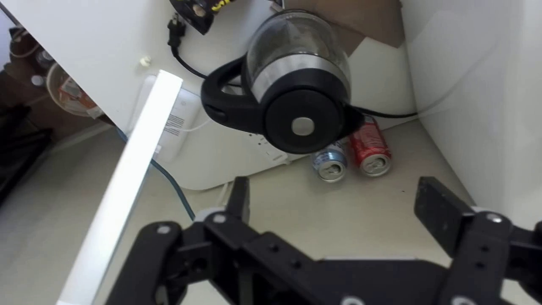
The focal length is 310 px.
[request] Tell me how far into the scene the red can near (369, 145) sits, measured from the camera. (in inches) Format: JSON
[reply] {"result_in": 21.8}
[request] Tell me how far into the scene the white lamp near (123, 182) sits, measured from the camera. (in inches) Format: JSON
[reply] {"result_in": 15.1}
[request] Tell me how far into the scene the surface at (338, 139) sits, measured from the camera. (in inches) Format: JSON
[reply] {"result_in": 15.5}
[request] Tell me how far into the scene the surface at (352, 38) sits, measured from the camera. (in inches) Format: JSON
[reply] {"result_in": 20.9}
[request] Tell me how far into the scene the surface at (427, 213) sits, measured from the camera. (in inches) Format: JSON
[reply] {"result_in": 5.9}
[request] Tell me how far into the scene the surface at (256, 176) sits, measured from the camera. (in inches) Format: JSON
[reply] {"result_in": 28.3}
